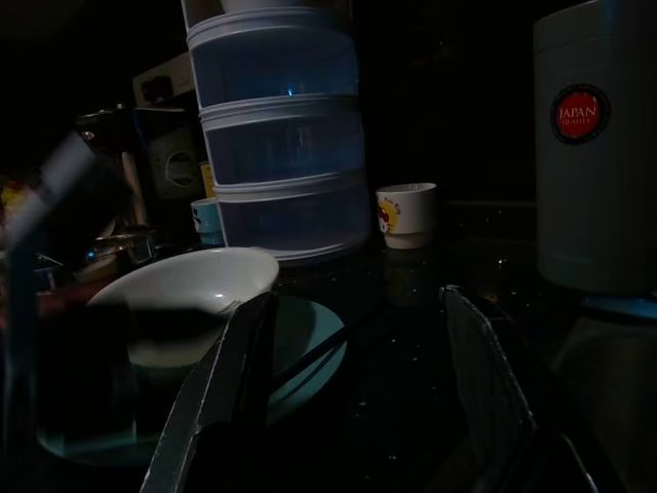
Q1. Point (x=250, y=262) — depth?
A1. 40 centimeters

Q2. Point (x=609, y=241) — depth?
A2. 35 centimeters

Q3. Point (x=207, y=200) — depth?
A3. 77 centimeters

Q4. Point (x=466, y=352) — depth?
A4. 9 centimeters

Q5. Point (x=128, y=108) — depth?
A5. 73 centimeters

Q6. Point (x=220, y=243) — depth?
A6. 75 centimeters

